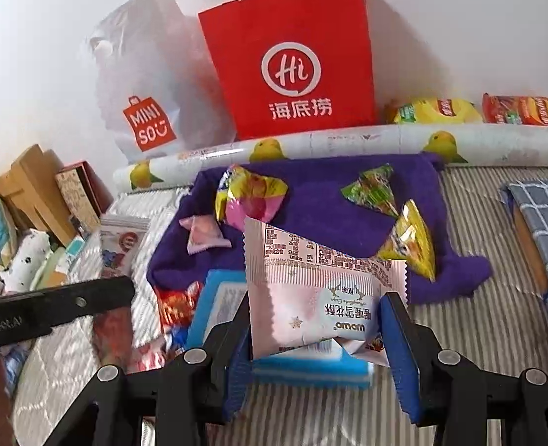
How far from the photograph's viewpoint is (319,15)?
0.320m

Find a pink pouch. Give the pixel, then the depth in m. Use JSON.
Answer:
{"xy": [317, 291], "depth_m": 0.105}

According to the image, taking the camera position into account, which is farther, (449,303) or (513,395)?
(449,303)

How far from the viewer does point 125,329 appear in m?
0.167

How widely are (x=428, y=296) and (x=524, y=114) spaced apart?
1.324 ft

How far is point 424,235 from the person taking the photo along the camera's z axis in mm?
240

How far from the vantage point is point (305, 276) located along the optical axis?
10.8cm

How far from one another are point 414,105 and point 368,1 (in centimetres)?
19.7

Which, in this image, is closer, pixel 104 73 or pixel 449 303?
pixel 449 303

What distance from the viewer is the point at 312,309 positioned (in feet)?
0.332

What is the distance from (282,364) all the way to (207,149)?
1.168 ft

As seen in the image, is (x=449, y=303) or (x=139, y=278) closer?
(x=449, y=303)

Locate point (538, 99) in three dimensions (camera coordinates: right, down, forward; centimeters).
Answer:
(46.8, -23.0, 35.6)

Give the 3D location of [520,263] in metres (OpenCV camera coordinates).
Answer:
(0.269, 0.047, 0.252)

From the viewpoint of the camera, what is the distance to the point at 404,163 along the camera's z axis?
375 mm

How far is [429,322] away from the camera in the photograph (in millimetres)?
249

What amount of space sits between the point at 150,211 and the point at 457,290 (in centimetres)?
47.8

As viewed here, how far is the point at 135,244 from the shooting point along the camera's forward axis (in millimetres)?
184
